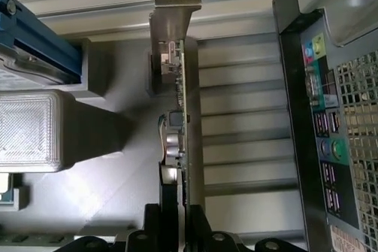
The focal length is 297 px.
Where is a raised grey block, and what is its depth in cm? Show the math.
Position in the image: (26, 130)
Endpoints: (59, 90), (61, 169)
Span in pixels = √((61 - 59)² + (169 - 90)²) = 79 px
Physical span ≈ 2.8 cm
Depth = focal length × physical span / span in pixels = 297 × 2.8 / 79 = 10.5 cm
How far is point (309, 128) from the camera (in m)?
0.217
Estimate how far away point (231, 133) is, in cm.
23.8
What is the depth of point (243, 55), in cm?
24.3
